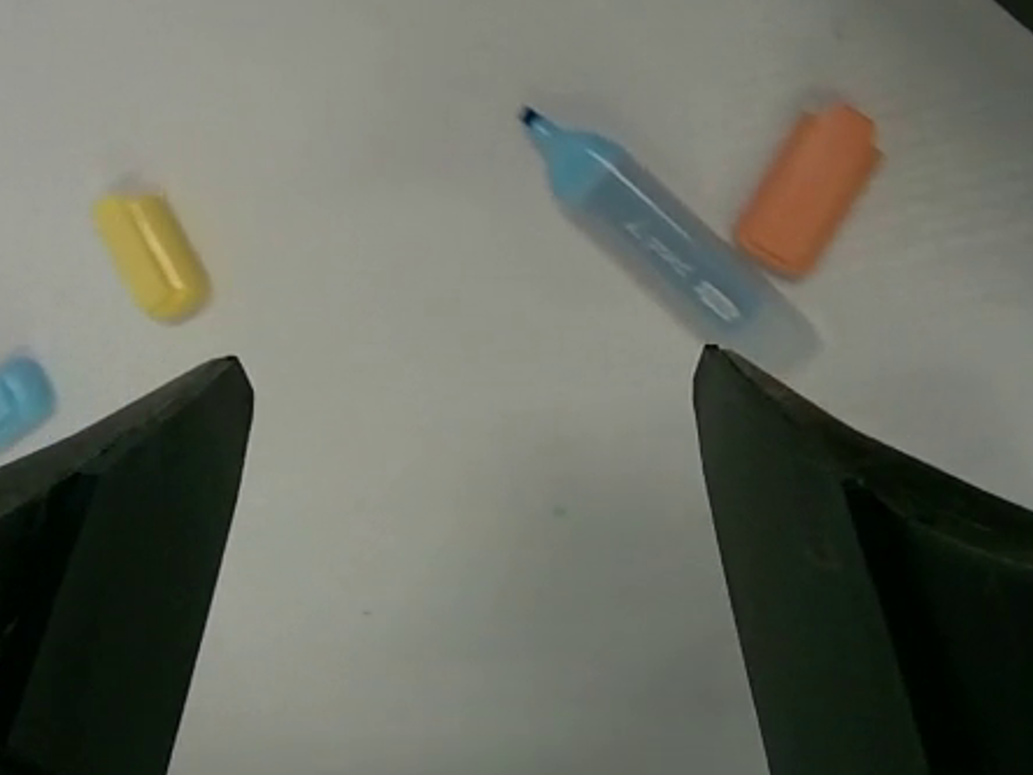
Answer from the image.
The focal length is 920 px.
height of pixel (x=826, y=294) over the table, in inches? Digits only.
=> 0.0
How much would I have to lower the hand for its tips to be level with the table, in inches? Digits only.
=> 4.9
